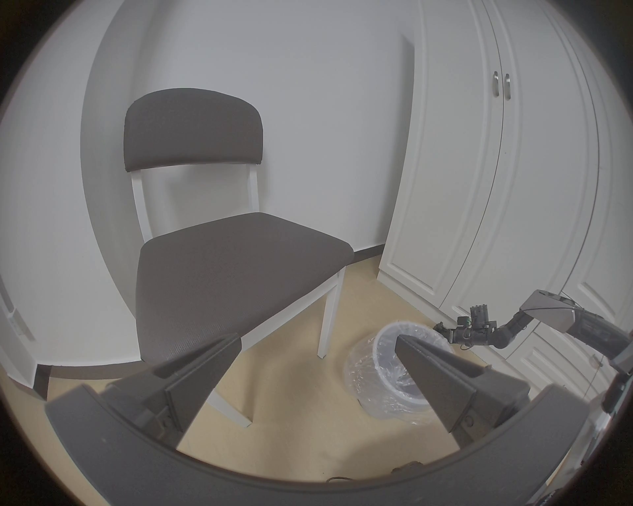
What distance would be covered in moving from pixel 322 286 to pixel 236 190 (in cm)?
48.8

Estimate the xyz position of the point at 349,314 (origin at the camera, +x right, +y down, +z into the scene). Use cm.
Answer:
(15.3, 28.1, 75.4)

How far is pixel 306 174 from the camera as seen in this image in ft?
2.276

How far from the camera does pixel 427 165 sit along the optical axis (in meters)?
0.595

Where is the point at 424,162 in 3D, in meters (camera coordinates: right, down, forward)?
(0.466, -0.394, 0.605)

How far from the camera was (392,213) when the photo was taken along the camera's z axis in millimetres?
1174

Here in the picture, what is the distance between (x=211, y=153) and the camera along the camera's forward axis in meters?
0.363

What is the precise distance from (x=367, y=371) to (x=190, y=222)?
0.703 metres

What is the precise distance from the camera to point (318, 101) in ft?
1.820

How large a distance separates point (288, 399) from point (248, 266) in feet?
1.471

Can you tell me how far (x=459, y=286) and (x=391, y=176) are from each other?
761 millimetres

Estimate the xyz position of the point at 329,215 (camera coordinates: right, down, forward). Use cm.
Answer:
(6.8, -19.6, 87.1)

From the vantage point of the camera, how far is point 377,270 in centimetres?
111.1

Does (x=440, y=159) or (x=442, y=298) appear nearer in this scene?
(x=440, y=159)

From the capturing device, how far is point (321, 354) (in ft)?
1.766

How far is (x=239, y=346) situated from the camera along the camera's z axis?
9.0 cm

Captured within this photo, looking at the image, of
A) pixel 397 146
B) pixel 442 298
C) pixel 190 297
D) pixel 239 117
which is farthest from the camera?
pixel 397 146

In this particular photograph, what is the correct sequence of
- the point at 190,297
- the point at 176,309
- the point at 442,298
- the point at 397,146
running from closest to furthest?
the point at 176,309
the point at 190,297
the point at 442,298
the point at 397,146

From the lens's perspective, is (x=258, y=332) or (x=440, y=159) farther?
(x=440, y=159)

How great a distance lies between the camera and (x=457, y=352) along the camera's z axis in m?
0.558

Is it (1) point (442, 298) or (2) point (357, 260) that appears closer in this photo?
(1) point (442, 298)

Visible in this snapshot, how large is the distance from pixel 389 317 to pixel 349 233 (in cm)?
52.4

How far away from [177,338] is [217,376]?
0.112 metres
